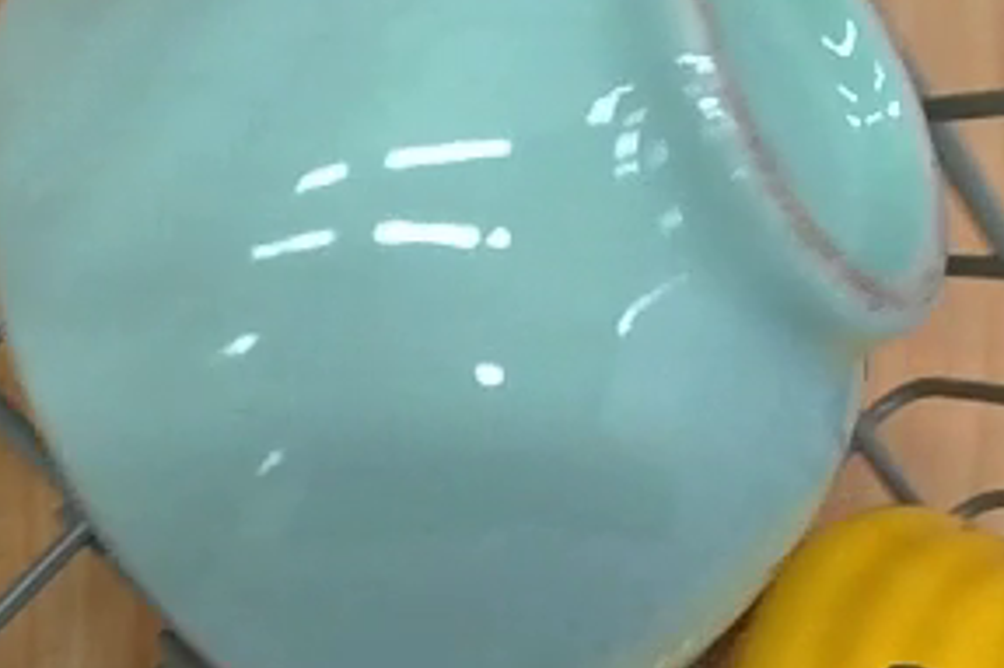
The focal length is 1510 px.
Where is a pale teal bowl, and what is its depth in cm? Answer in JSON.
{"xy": [456, 173], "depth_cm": 13.5}
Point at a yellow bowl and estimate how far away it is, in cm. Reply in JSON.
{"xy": [900, 592], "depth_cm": 23.2}
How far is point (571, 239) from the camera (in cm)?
13.8
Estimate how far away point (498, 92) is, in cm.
13.6
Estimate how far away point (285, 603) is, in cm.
14.7
